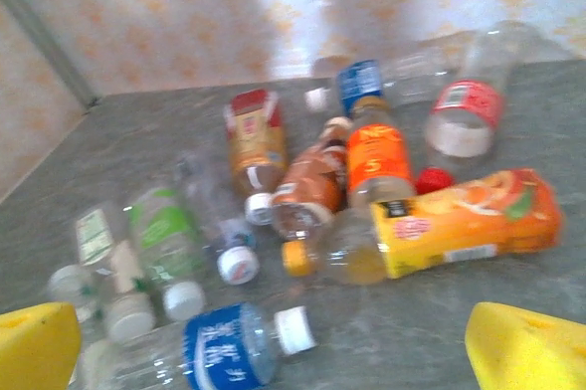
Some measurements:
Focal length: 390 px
On which side of the gripper does the brown bottle located at <308, 197> appear in the picture, right or left? right
gripper goes 20 centimetres forward, fingertips past the orange-label bottle located at <377, 152>? True or false? False
Sideways direction to move the gripper away from the orange-label bottle located at <377, 152>? left
